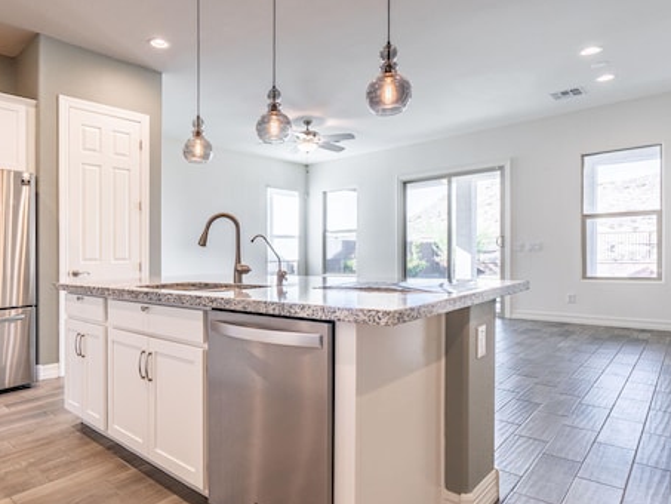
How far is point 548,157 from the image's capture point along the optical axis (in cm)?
655

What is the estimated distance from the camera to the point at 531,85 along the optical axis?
17.1ft

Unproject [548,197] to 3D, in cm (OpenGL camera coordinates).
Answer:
(295, 77, -658)

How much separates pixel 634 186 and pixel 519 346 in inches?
112

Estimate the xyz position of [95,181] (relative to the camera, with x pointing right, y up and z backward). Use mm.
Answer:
(-2169, 635, -3714)

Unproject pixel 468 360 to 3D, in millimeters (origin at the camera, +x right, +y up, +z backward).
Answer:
(491, -409, -1741)

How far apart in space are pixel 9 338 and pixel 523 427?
3.62 metres

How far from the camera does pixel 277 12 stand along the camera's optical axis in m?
3.33

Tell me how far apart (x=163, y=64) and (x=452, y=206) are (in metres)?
5.07

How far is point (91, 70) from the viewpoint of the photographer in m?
3.72

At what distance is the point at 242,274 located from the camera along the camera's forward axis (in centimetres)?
240

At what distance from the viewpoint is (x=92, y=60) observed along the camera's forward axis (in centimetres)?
373

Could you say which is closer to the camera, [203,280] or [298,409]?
[298,409]

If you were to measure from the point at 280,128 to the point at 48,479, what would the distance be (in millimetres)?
2296

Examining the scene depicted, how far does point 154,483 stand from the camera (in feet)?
6.39

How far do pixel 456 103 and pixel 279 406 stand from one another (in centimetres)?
518

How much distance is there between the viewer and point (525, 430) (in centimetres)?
275

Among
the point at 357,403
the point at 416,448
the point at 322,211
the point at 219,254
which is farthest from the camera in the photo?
the point at 322,211

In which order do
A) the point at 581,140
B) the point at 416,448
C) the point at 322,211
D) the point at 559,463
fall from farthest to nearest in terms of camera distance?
the point at 322,211 > the point at 581,140 > the point at 559,463 > the point at 416,448

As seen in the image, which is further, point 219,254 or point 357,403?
point 219,254

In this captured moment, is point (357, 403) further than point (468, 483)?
No

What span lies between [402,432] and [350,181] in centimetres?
743

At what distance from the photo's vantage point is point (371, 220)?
8435 mm
